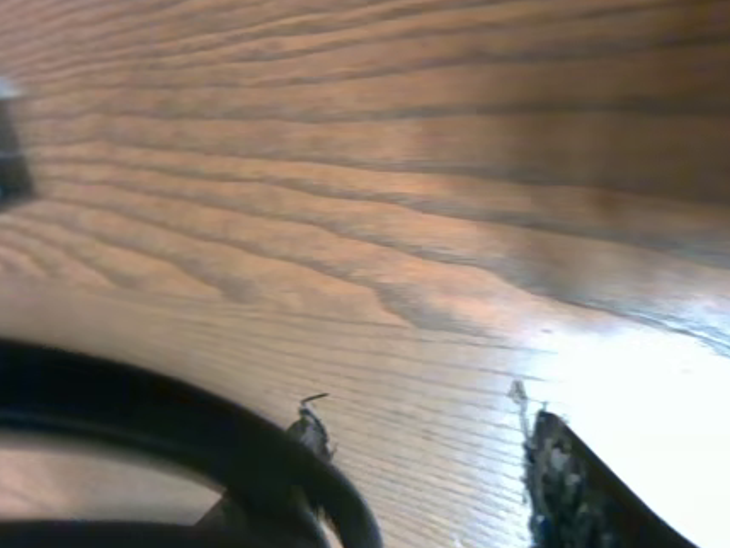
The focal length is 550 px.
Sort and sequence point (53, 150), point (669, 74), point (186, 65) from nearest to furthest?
point (669, 74), point (186, 65), point (53, 150)

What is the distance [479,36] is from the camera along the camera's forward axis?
136mm

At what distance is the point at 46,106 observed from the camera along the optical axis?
0.283 metres

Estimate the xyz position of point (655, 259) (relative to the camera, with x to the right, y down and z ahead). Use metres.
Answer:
(0.067, -0.003, 0.121)

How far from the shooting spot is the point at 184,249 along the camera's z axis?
9.34 inches

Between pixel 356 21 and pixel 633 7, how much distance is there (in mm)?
76

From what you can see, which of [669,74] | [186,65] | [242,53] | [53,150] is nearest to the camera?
[669,74]

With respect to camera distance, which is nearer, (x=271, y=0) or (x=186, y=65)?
(x=271, y=0)

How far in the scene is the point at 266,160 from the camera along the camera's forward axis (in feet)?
0.638

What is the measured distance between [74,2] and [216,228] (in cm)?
12.3

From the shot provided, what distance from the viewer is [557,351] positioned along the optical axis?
141mm

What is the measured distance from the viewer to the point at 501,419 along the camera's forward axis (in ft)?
0.517

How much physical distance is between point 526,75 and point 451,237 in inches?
1.85

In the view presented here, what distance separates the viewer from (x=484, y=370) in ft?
0.516

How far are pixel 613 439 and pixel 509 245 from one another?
5.7cm

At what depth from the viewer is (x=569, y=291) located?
13.6cm

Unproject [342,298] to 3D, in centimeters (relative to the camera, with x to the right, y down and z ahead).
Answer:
(-0.7, 0.8, 18.6)

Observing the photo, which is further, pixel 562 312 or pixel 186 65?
pixel 186 65

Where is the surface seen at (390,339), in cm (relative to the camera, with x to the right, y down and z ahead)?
(0.9, 2.1, 17.7)

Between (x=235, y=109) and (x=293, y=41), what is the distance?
0.036 meters

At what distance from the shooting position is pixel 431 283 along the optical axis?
0.532 ft

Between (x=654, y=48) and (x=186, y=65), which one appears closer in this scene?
(x=654, y=48)

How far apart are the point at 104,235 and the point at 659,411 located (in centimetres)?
25.1
